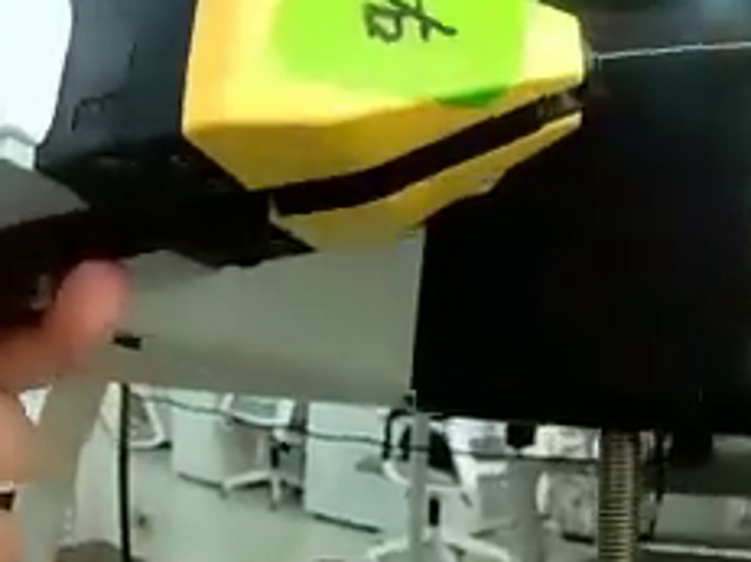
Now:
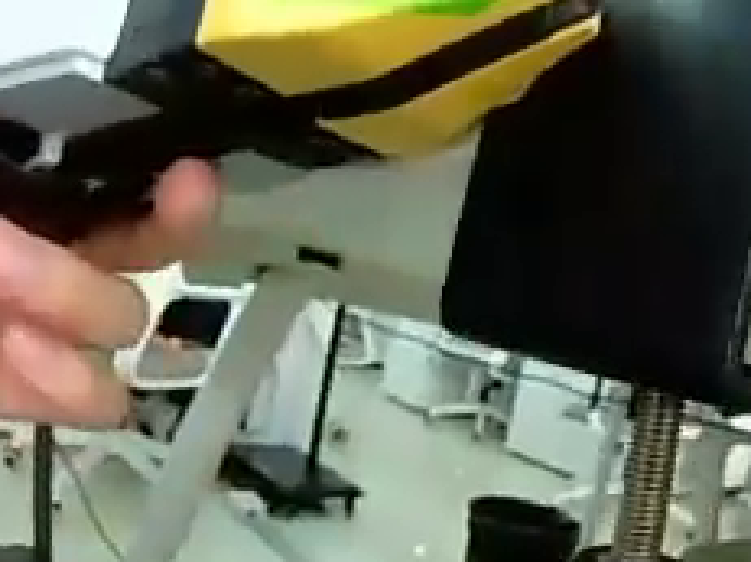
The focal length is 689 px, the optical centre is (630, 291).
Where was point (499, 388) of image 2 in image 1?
[287, 450]
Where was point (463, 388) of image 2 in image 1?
[251, 455]
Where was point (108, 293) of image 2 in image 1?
[7, 419]
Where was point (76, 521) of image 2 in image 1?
out of view
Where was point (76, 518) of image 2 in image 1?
out of view
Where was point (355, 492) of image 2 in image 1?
out of view
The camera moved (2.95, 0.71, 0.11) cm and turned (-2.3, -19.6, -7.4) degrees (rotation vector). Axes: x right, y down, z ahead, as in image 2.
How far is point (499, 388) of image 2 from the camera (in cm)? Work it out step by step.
In image 1: (287, 450)
Lens distortion: too large to triangulate
Depth by eye ≈ 332.2 cm
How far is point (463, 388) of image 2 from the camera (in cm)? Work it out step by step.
In image 1: (251, 455)
Lens distortion: too large to triangulate
Depth by eye ≈ 345.8 cm
